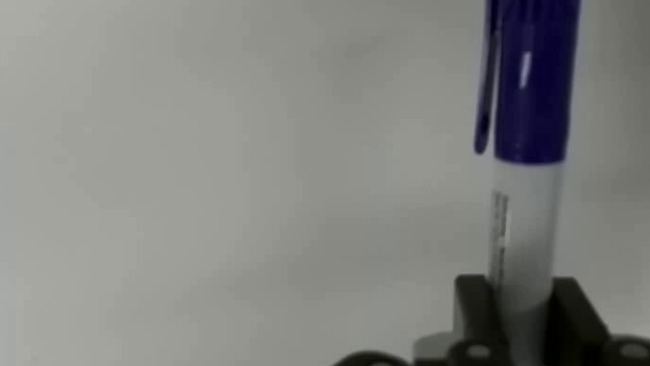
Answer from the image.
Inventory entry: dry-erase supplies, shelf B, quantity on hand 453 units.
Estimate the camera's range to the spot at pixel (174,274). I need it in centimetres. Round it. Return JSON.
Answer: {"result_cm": 26}
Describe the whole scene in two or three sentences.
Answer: A dark two-fingered gripper at the lower right holds a white marker with a dark blue-purple cap and clip. The marker stands roughly upright in the frame, with the cap toward the top. Behind it is a plain, blurry grey surface with soft shading.
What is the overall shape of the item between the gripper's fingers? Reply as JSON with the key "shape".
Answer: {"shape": "cylindrical"}
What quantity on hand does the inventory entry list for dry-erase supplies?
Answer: 453 units
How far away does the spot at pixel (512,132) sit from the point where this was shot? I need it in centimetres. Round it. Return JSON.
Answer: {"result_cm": 14}
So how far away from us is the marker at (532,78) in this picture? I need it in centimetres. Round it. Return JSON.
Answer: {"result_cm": 14}
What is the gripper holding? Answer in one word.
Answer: Marker
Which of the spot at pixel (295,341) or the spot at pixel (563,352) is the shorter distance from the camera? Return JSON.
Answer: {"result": "spot at pixel (563,352)"}
